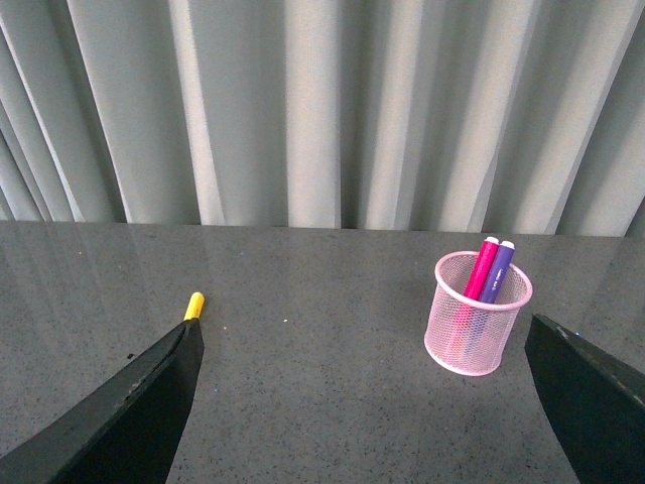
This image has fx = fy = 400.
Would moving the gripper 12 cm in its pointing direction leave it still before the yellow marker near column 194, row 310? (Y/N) Y.
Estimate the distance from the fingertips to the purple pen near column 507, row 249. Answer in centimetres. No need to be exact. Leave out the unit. 30
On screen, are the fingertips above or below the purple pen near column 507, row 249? Below.
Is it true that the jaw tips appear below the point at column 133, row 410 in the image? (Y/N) N.
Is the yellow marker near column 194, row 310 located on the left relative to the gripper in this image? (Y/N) Y.
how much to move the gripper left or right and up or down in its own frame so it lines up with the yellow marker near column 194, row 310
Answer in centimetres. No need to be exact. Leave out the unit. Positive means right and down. [-16, 23]
